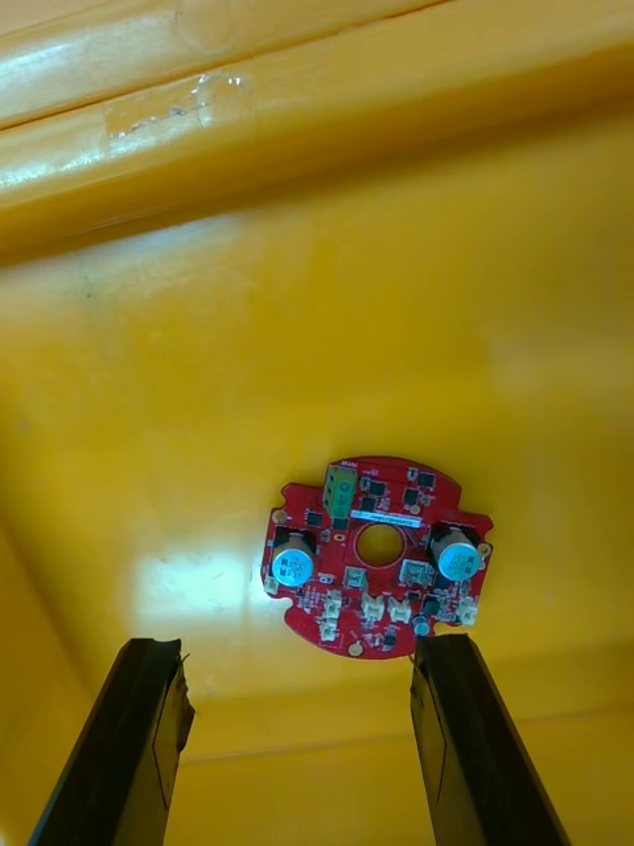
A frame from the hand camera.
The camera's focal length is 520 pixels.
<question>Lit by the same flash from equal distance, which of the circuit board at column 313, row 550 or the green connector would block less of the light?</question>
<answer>the green connector</answer>
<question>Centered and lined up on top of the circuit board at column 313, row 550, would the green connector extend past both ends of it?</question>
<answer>no</answer>
